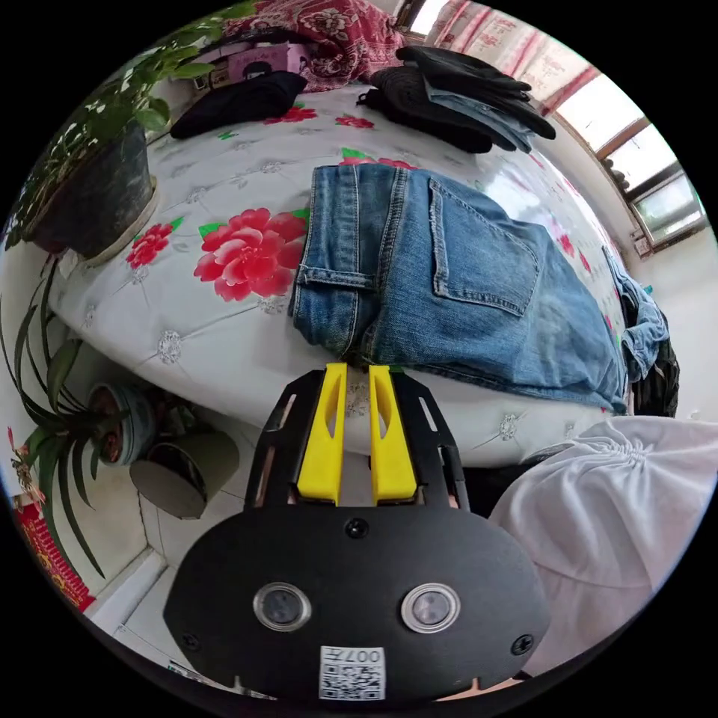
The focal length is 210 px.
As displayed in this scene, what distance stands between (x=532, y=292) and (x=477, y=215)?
0.396ft

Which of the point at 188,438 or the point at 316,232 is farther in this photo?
the point at 188,438

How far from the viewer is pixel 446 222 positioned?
0.18m

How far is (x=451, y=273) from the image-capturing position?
6.35 inches

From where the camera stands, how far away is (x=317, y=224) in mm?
172

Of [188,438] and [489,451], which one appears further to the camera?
[188,438]

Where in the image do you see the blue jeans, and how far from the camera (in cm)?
[463, 284], 16.5 cm

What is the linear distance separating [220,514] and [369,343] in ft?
4.23

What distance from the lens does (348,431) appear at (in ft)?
0.59

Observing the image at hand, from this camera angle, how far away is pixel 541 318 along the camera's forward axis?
243 millimetres

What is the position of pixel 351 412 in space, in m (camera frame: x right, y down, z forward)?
(-0.009, 0.042, 0.182)

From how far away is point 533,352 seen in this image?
229 millimetres

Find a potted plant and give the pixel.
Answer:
[98,187]

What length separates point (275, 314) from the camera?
17.9 cm

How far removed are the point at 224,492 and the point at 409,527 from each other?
4.010 ft

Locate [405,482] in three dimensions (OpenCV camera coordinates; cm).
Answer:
(1.5, 3.9, 6.3)

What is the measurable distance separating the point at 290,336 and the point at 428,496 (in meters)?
0.16

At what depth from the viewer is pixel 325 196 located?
17.4 cm

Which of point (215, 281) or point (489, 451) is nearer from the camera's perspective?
point (215, 281)
